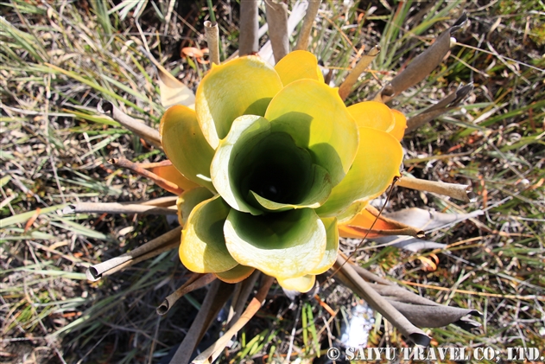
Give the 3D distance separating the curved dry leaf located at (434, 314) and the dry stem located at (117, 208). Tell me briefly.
~50.8 centimetres
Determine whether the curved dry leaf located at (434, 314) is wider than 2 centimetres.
Yes.
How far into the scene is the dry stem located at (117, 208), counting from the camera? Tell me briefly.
79.8 centimetres, roughly.
